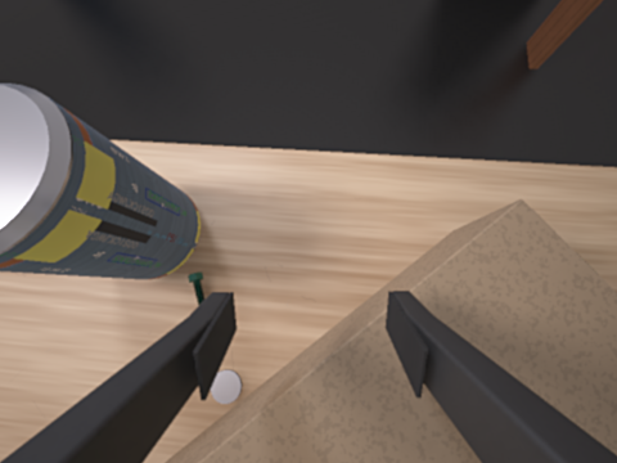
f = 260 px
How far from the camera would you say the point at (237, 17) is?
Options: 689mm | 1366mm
1366mm
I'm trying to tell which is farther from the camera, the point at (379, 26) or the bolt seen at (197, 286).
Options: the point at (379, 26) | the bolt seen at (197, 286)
the point at (379, 26)
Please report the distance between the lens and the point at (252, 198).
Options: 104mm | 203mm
203mm
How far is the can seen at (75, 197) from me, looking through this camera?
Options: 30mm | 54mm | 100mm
100mm
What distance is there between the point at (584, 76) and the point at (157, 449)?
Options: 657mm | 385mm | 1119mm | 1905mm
1905mm
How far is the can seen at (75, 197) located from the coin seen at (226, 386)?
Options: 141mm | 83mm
141mm
